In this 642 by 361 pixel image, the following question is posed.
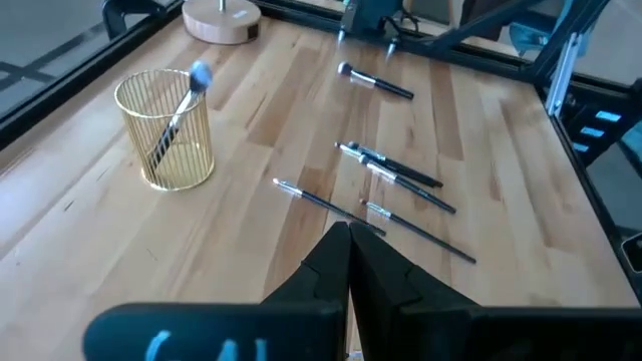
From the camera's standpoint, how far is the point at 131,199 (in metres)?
0.34

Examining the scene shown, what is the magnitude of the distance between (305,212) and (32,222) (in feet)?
0.86

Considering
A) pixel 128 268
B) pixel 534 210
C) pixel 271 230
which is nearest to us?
pixel 128 268

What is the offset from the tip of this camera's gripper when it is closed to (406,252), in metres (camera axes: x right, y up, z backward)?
(0.080, -0.055, -0.243)

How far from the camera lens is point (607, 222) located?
433mm

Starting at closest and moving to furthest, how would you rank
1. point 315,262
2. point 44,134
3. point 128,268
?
point 315,262
point 128,268
point 44,134

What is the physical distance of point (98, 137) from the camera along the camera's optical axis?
387 mm

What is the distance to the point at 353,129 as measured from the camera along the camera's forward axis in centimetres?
47.8

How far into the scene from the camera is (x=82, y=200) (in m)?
0.33

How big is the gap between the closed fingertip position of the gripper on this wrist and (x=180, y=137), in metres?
0.26

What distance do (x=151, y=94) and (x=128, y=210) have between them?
0.395 ft

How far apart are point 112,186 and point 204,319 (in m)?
0.38

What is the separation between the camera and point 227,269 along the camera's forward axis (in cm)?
30.6

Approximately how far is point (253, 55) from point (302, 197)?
322 mm

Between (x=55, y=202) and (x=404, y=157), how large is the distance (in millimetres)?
409

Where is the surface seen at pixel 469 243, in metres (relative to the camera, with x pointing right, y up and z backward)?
(0.170, -0.069, -0.376)

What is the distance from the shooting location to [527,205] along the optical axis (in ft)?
1.42

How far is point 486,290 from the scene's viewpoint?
338mm

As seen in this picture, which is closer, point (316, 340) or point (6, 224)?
point (316, 340)

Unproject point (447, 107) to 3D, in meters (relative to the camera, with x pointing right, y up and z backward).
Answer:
(0.216, 0.133, -0.563)

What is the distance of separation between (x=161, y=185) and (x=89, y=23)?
236.5 centimetres

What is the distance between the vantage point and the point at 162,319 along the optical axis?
0.03 meters

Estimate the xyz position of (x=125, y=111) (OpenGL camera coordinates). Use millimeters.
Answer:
(-173, 63, -283)

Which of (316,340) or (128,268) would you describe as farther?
(128,268)

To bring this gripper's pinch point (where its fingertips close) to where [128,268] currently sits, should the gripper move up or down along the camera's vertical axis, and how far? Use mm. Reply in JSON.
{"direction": "down", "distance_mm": 57}

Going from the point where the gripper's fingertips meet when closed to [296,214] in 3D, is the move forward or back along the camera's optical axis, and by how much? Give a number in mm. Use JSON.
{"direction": "forward", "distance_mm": 252}

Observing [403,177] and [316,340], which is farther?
[403,177]
